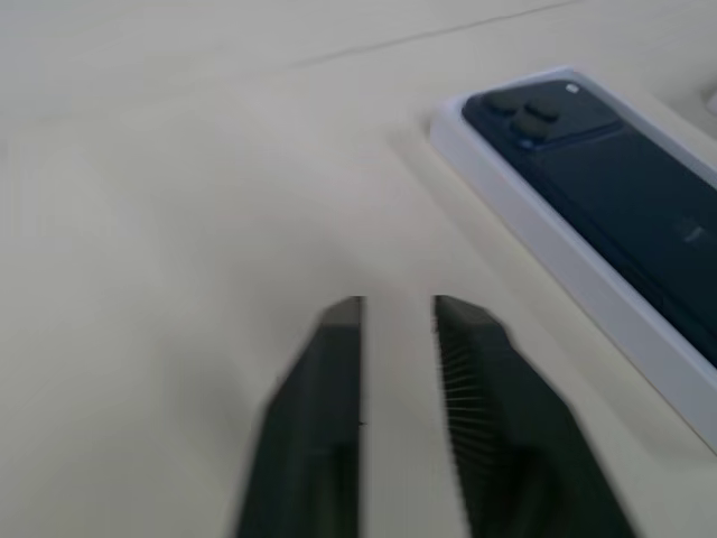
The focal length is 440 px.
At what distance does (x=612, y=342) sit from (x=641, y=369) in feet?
0.040

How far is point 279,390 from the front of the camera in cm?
6.9

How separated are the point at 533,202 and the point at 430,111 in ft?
0.259

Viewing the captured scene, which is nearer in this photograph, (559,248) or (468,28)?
(559,248)

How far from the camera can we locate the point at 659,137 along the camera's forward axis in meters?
0.204

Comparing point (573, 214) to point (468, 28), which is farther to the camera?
point (468, 28)

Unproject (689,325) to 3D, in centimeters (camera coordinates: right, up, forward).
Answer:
(10.6, -1.7, 13.9)

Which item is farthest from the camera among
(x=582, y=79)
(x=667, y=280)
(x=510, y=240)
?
(x=582, y=79)

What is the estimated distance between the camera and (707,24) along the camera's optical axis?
29.4cm

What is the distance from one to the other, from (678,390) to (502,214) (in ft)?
0.290

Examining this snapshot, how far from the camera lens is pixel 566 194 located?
0.167m

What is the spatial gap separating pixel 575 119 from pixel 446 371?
0.156 meters

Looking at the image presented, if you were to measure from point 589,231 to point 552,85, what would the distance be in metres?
0.085

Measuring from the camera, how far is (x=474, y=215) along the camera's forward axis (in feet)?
0.606

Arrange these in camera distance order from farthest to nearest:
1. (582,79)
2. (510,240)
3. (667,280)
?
(582,79) > (510,240) > (667,280)

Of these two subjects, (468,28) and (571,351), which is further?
(468,28)

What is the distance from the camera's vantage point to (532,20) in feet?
0.912

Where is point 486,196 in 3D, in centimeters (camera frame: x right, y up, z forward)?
(5.5, 3.2, 19.0)

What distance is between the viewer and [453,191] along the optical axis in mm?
191

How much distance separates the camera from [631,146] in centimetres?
18.6

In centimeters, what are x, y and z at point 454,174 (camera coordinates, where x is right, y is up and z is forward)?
(4.3, 4.4, 19.7)

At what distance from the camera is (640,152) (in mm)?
184

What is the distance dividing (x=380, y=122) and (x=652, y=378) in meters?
0.155
